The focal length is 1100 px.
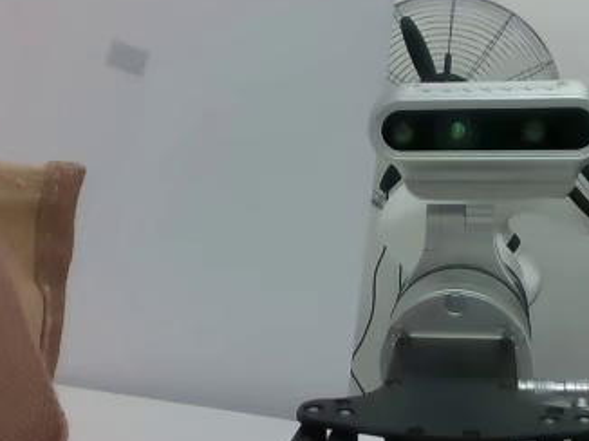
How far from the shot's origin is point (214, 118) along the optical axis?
0.86 metres

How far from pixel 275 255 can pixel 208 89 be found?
0.14 metres

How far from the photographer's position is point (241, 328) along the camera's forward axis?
0.88 metres

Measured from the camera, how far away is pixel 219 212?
870 mm

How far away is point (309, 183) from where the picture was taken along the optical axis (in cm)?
86.2

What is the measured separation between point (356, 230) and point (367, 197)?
0.090 feet

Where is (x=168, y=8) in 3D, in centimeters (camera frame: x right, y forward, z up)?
(-9.7, 84.9, 16.4)

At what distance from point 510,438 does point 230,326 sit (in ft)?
1.72

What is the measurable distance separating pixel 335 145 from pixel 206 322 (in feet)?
0.58

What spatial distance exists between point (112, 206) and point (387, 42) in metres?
0.25

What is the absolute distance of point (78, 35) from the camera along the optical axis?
859mm

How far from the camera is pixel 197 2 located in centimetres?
84.6

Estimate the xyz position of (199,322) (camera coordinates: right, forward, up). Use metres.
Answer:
(-0.076, 0.883, -0.082)

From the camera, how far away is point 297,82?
850 mm

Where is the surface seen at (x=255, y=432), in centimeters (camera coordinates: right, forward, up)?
(-2.9, 82.9, -16.0)

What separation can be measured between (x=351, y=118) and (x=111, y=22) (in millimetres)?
201

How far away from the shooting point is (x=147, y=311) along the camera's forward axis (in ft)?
2.91

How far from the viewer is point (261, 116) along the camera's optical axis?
2.812 ft
